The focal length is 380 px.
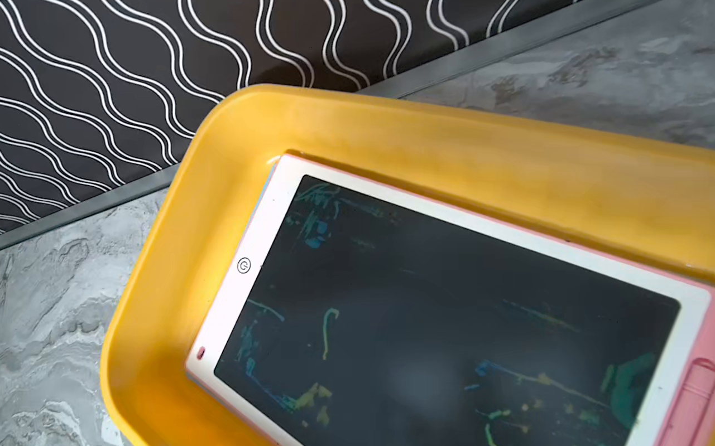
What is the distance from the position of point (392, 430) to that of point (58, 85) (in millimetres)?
361

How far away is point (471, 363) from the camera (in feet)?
0.761

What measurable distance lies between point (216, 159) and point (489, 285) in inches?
8.28

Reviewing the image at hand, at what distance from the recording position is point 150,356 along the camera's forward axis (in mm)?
265

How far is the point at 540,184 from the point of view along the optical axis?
0.235 metres

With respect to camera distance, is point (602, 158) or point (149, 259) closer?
point (602, 158)

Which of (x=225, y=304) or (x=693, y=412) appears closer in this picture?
(x=693, y=412)

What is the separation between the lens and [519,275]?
9.51 inches

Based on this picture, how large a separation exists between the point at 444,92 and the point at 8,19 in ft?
1.049

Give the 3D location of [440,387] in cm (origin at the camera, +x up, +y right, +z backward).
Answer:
(-9.3, 4.8, -23.2)

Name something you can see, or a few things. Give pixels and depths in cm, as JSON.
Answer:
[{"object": "writing tablet", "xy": [430, 349], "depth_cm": 24.0}]

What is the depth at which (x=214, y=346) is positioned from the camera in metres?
0.278

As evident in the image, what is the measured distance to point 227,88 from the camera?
32.3cm

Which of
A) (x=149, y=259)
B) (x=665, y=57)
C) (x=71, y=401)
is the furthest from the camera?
(x=71, y=401)

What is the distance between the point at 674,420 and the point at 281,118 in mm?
275

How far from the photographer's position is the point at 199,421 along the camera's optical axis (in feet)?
0.821

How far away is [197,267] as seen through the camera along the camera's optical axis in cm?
29.0

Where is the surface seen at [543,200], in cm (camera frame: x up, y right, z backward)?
(1.0, 10.3, -24.2)
